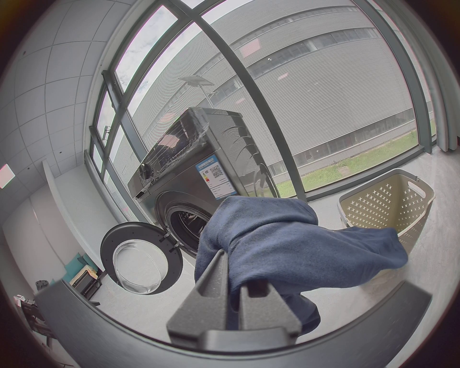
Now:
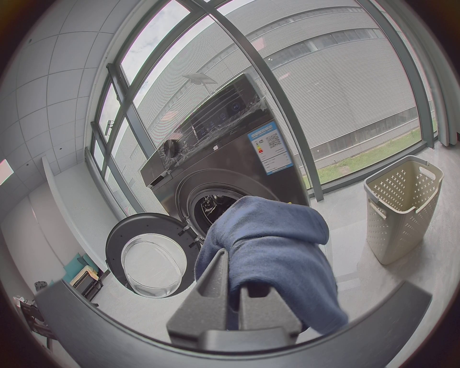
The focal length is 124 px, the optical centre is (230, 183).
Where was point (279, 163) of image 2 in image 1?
[224, 190]
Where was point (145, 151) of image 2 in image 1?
[139, 157]
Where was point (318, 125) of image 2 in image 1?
[303, 132]
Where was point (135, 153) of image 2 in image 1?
[132, 157]
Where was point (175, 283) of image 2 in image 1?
[157, 282]
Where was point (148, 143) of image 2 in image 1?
[142, 150]
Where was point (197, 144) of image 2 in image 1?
[161, 170]
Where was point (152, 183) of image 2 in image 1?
[136, 196]
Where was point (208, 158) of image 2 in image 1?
[172, 181]
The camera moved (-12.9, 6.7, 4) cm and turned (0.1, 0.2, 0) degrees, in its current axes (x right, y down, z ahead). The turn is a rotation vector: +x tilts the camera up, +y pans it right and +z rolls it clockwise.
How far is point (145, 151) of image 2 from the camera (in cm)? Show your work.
Same point in image 1: (139, 157)
Lens distortion: too large to triangulate
Depth ~ 131.2 cm
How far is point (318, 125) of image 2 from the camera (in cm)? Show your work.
Same point in image 1: (303, 132)
Lens distortion: too large to triangulate
Depth ~ 78.7 cm
